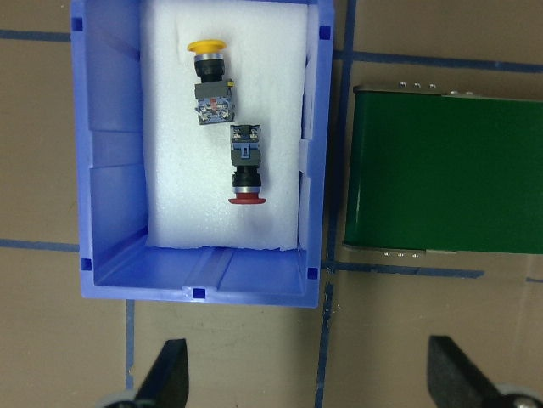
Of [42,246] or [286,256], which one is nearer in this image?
[286,256]

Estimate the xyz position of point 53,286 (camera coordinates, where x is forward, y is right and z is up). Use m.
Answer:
(0.484, -0.272, -0.100)

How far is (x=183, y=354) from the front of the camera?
14.1 centimetres

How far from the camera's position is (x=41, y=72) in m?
0.444

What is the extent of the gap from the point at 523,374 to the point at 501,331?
0.222ft

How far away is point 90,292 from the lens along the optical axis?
13.21 inches

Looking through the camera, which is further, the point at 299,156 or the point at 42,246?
the point at 42,246

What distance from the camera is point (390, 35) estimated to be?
0.435 metres

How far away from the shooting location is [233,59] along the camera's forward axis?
0.411 m

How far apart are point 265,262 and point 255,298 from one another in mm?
77

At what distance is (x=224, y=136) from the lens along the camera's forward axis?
1.385ft

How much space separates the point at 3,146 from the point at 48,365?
27.7 centimetres

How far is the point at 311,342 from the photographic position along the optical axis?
19.40 inches

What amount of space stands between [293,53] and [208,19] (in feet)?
0.309

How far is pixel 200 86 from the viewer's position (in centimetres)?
38.5

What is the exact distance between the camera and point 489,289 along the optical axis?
0.480 m

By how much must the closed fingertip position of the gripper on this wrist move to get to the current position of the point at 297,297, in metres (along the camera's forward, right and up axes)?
(0.177, 0.008, -0.021)

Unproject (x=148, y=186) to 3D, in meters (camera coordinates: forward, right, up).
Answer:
(0.428, -0.136, 0.021)

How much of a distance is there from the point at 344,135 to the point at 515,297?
292 mm

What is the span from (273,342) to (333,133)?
0.874 ft

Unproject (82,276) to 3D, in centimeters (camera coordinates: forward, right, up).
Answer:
(33.3, -16.2, -6.0)

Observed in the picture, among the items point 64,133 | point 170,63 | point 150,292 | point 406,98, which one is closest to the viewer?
point 150,292

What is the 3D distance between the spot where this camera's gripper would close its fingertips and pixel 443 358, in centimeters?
5.3

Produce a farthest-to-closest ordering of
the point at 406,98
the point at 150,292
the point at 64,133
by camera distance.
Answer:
the point at 64,133
the point at 406,98
the point at 150,292

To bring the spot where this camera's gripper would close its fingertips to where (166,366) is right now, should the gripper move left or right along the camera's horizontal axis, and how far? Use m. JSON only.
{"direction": "left", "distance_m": 0.046}

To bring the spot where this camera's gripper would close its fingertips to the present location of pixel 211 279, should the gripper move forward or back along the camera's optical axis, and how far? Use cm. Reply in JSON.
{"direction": "forward", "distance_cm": 19.6}

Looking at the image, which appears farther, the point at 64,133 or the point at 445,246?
the point at 64,133
